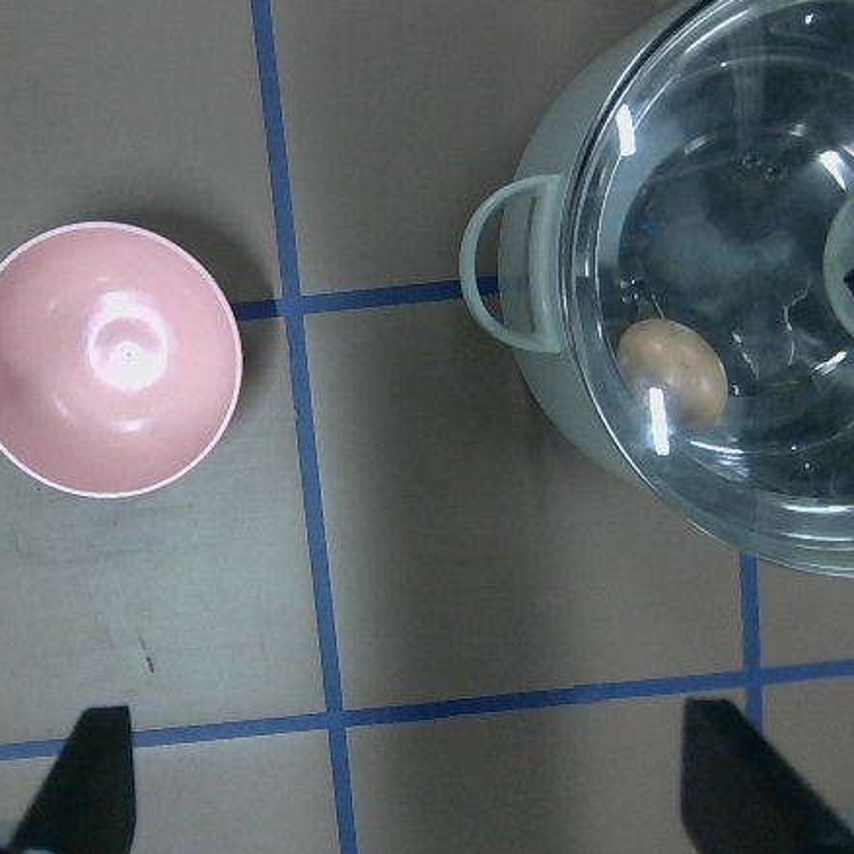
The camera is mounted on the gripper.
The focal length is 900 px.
Should the arm shift up or down, in the image from its camera, to be aimed at the lid?

Up.

I need the approach-axis distance from the fingertips to the lid.

0.296 m.

For the fingers to point straight at the egg at 664,356, how much horizontal and vertical travel is needed?

Right 0.142 m, then up 0.050 m.

In this picture, the lid is left of the gripper or right?

Right.

The egg at 664,356: how far in front of the fingers, along the direction the hand points?

0.261 m.

